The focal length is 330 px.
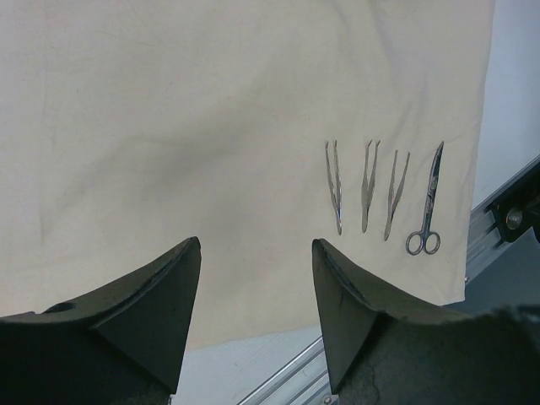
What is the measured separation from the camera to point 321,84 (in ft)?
1.06

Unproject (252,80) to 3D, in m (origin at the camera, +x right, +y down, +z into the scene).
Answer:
(-0.014, -0.115, 0.303)

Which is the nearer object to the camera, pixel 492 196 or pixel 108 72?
pixel 108 72

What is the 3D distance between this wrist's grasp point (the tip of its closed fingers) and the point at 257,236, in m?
0.18

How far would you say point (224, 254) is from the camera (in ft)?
1.06

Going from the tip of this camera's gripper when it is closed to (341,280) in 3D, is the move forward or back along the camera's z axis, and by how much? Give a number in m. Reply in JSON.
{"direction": "back", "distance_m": 0.055}

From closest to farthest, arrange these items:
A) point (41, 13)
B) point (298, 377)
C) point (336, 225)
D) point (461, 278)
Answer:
1. point (41, 13)
2. point (336, 225)
3. point (298, 377)
4. point (461, 278)

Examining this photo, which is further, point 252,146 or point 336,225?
point 336,225

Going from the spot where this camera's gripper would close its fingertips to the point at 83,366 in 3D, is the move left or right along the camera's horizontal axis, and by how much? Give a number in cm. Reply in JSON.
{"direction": "left", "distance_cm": 2.7}

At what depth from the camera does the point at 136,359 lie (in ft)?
0.26

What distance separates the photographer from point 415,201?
15.23 inches

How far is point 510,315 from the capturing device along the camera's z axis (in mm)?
33

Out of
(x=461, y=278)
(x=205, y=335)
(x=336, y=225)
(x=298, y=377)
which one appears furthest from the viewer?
(x=461, y=278)

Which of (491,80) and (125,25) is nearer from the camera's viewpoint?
(125,25)

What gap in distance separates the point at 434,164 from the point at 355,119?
121 millimetres

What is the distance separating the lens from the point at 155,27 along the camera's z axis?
0.27 meters

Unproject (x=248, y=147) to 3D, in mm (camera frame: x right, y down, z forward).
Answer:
(-19, -55, 312)

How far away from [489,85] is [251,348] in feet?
1.36

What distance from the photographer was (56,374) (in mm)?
55

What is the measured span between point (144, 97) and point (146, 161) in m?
0.05

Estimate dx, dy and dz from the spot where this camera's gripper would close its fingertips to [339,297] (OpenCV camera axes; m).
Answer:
(0.025, 0.009, -0.054)

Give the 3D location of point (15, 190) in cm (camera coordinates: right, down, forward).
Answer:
(-19.9, -1.3, 25.8)

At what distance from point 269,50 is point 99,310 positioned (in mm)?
288

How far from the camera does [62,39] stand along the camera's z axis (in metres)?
0.25

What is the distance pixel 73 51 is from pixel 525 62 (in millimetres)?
498

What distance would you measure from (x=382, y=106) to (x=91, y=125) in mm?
280

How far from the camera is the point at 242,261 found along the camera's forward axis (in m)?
0.33
